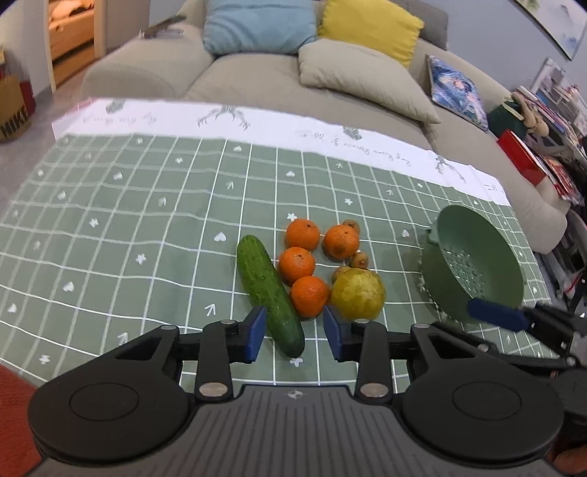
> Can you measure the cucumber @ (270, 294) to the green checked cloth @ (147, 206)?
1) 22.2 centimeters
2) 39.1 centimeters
1
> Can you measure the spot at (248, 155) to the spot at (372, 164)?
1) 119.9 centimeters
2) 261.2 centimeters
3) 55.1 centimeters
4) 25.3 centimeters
4
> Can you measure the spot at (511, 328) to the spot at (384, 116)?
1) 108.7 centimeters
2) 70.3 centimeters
2
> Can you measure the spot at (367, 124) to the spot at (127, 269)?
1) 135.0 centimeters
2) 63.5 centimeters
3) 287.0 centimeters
2
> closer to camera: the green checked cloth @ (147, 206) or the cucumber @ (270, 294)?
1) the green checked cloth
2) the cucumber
2
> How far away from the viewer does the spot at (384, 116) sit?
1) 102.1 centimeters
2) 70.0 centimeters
2
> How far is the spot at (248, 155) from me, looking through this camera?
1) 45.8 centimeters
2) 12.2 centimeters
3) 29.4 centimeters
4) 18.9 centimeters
1
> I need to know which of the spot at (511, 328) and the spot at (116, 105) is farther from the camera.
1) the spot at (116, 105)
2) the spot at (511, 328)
1
